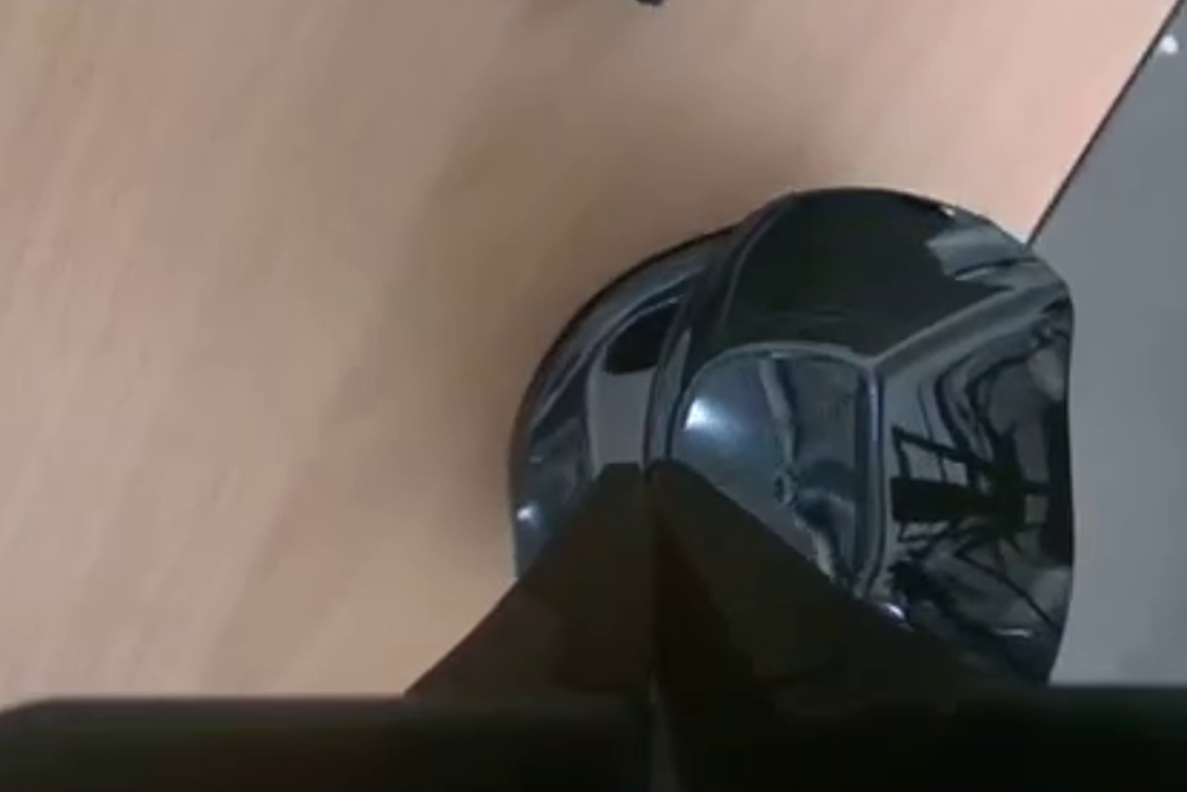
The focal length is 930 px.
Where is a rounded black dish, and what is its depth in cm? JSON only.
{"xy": [868, 407], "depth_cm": 12.9}
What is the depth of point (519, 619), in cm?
6.8
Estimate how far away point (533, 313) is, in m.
0.16
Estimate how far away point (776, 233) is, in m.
0.13
